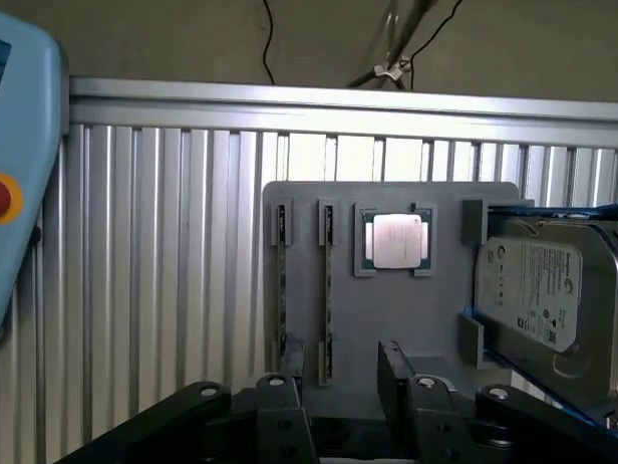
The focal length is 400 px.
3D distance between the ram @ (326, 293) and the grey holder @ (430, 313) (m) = 0.089
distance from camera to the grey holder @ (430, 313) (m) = 0.324
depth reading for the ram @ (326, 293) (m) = 0.314
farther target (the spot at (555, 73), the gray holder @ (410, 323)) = spot at (555, 73)
